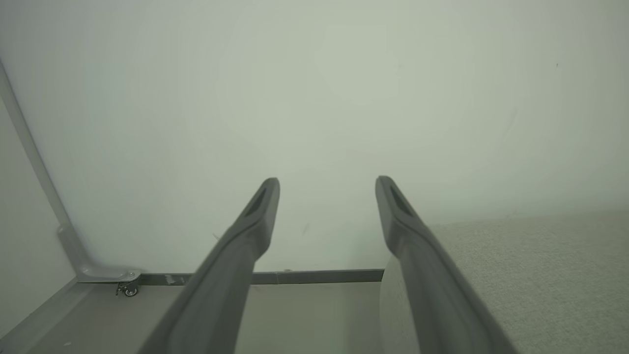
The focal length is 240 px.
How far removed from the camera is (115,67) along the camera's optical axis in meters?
0.587

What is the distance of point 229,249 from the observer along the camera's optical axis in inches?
3.01

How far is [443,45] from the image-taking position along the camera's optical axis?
20.41 inches

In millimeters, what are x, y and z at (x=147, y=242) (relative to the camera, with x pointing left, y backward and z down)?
(552, -785, 163)

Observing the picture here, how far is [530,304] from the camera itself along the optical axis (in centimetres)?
25.6

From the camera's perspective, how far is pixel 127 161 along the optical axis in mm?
680

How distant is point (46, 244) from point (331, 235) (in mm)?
871

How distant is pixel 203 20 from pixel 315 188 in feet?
1.528

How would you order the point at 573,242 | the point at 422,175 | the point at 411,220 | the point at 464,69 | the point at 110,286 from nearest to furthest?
the point at 411,220, the point at 573,242, the point at 464,69, the point at 422,175, the point at 110,286

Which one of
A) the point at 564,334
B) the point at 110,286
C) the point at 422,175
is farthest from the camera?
the point at 110,286

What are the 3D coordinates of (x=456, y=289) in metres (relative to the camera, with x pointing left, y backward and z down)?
(-0.037, -0.064, 0.026)

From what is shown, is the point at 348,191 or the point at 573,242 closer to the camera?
the point at 573,242

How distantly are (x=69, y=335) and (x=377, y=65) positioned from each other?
3.665ft

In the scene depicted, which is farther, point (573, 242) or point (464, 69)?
point (464, 69)

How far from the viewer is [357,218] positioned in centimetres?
70.7

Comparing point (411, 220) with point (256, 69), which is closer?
point (411, 220)

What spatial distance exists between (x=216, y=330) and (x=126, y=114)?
78.1 cm

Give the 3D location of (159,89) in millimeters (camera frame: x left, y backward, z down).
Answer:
(393, -601, -255)

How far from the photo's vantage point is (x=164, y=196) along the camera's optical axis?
28.16 inches

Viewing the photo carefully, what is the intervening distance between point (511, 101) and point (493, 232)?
36.3 centimetres

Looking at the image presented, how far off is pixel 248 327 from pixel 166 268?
1.244 feet

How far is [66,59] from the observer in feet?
1.919

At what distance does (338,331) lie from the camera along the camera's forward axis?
2.138 ft
